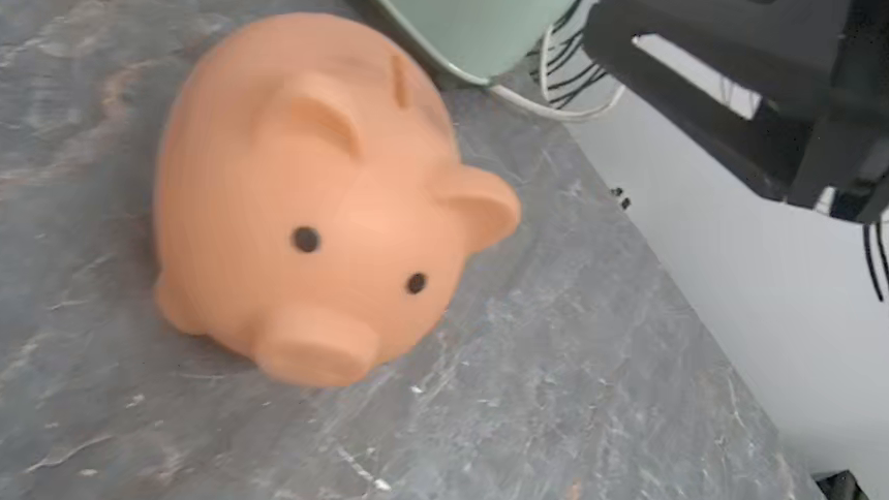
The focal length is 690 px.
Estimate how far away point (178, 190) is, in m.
0.21
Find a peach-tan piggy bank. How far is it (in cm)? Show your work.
Position in the image: (327, 215)
Opposite edges: (179, 97), (440, 314)
Apparent size = √((440 - 179)² + (314 - 97)²) = 339 px
True size ≈ 10.1 cm
Depth = focal length × true size / apparent size = 690 × 10.1 / 339 = 20.6 cm
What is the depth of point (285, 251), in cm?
19.3
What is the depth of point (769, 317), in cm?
56.0
